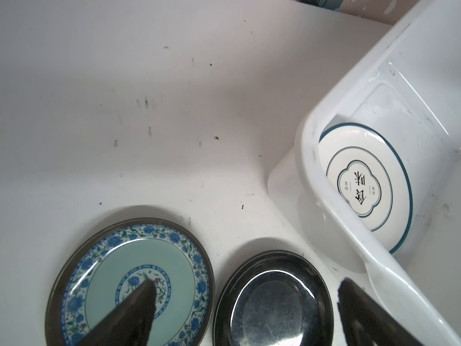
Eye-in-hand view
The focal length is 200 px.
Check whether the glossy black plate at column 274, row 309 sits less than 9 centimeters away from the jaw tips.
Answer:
no
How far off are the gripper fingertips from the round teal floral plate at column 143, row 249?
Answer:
roughly 17.4 centimeters
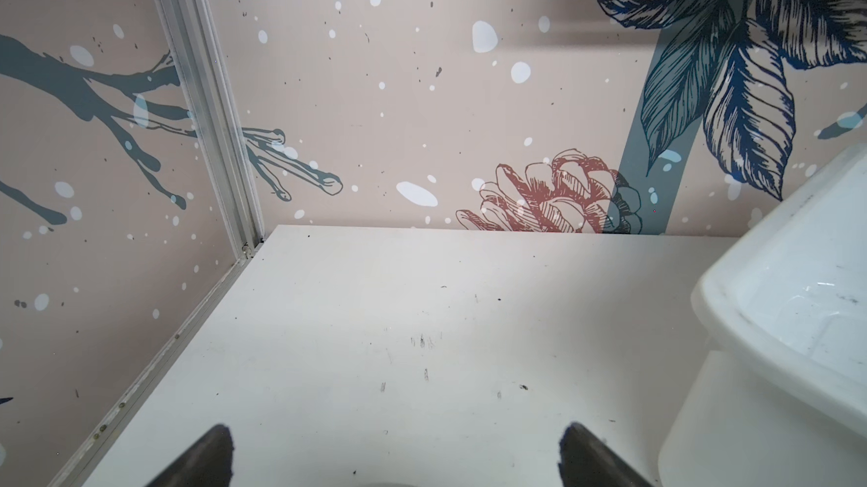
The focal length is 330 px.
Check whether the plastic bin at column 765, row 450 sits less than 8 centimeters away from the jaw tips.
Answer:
no
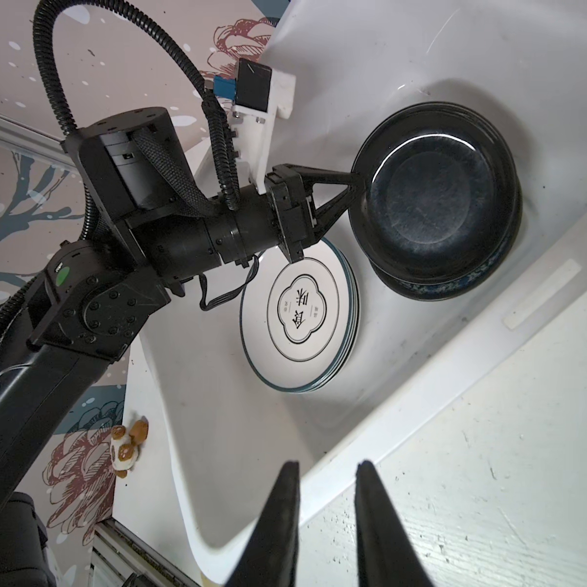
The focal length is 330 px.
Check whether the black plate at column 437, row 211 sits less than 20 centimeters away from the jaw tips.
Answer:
no
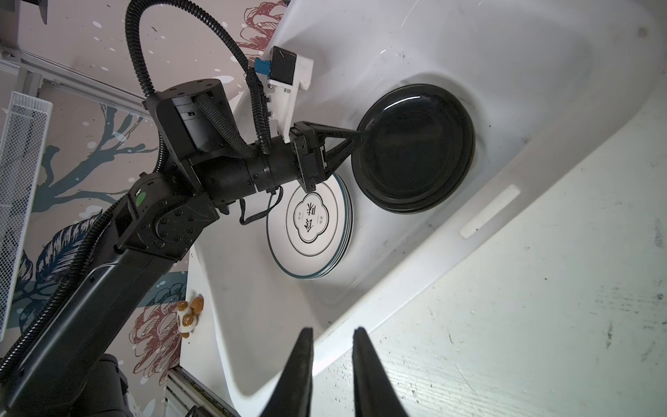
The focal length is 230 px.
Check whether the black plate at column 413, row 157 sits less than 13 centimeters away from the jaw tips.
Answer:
no
